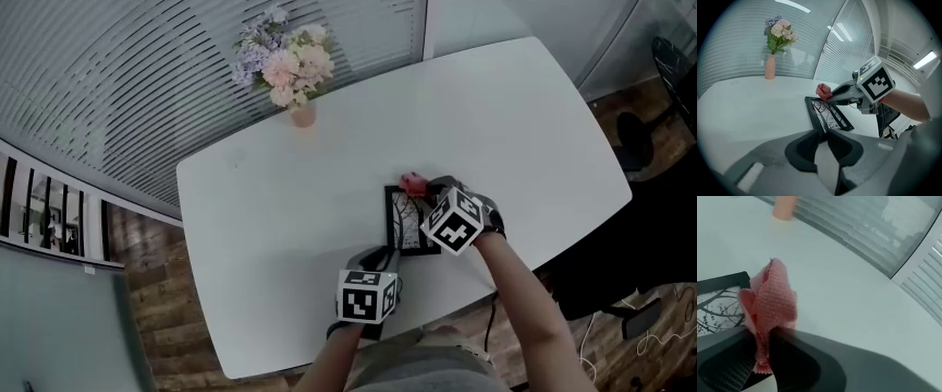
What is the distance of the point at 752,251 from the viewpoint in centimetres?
18.6

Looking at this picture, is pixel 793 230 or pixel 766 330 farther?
pixel 793 230

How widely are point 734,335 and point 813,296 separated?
0.13 metres

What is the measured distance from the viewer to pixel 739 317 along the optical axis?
11.3 cm

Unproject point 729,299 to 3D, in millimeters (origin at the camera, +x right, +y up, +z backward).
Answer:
(-89, -10, -115)

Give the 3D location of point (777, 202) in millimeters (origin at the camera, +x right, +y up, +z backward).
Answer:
(-93, 239, -284)

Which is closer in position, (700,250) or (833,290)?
(700,250)

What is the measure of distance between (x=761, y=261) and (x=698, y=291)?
107mm

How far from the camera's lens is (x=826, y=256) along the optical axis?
0.29 m

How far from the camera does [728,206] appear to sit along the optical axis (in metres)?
0.24

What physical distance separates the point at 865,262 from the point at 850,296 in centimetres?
16.6

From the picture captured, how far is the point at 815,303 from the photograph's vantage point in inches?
7.57

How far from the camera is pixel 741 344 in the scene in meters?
0.08

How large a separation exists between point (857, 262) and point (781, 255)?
0.20m

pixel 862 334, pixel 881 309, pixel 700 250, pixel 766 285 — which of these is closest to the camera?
pixel 766 285

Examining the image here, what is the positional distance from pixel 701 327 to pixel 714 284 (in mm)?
50

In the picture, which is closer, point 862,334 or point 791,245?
point 862,334

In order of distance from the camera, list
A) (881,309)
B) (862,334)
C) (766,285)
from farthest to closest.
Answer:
1. (881,309)
2. (862,334)
3. (766,285)

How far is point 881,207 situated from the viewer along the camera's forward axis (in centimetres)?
30.8

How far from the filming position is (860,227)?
0.35m

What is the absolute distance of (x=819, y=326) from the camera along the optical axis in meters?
0.17

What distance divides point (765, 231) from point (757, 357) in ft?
0.78

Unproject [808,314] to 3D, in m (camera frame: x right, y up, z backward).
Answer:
(-0.013, -0.026, -0.174)
